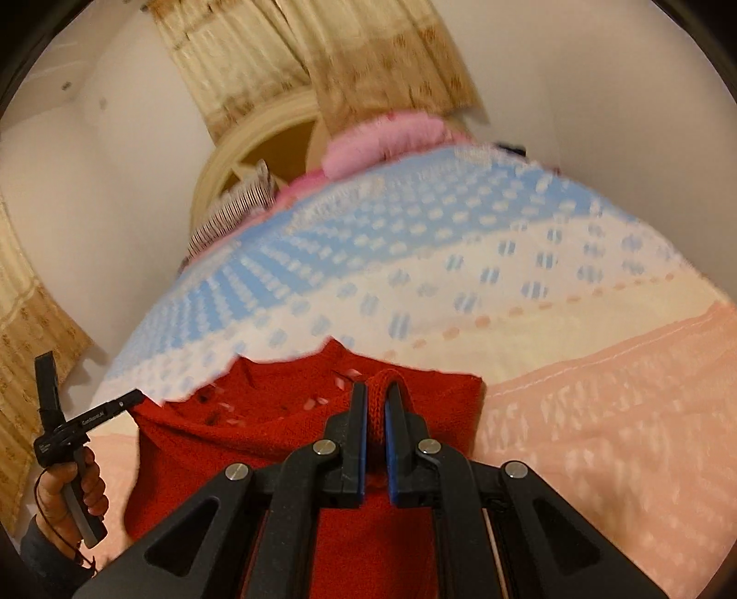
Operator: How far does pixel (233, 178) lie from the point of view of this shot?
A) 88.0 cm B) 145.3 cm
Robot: B
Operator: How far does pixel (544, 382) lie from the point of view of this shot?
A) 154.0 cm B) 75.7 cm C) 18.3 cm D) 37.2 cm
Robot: C
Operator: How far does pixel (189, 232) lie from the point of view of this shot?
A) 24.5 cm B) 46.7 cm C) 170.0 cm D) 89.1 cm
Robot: C
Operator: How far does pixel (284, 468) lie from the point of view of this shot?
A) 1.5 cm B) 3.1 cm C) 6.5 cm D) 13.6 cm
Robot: C
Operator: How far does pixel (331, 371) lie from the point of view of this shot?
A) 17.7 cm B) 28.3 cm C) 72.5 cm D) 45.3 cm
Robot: B
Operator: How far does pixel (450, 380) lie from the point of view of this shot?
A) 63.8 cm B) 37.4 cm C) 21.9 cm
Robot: C
